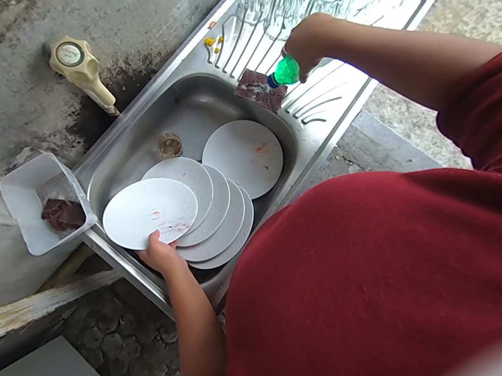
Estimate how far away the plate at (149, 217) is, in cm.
58.2
